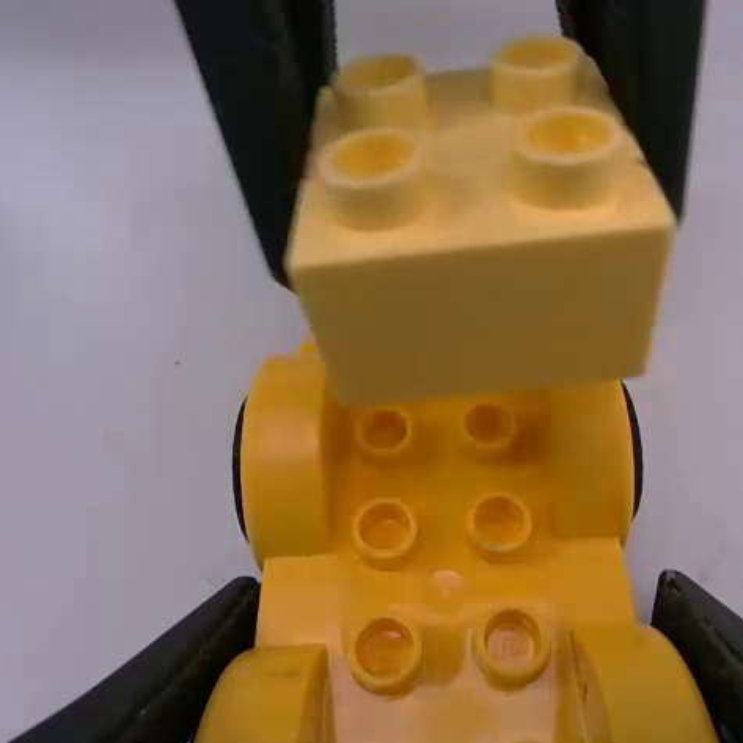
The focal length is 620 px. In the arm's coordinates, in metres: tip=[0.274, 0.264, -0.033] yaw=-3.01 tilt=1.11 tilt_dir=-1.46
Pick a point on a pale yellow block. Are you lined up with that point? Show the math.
Pale yellow block: at (475, 314)
Going straight down, the gripper lands at: (457, 610)
Error right in the picture ≈ 0.001 m
Error up in the picture ≈ 0.009 m
Picture right, in the arm's axes = (cos(yaw), sin(yaw)) = (cos(-3.01), sin(-3.01)) = (-0.991, -0.131)
Picture up, in the arm's axes = (-sin(yaw), cos(yaw)) = (0.131, -0.991)
Move = error right × picture right + error up × picture up = 0.001 × (-0.991, -0.131) + 0.009 × (0.131, -0.991) = (0.000, -0.009) m
Target = tip + move = (0.274, 0.264) + (0.000, -0.009) = (0.274, 0.255) m
Length of the move = √(0.000² + (-0.009)²) = 0.009 m
Lined up (within 0.02 m)? 0.009 < 0.02, so yes
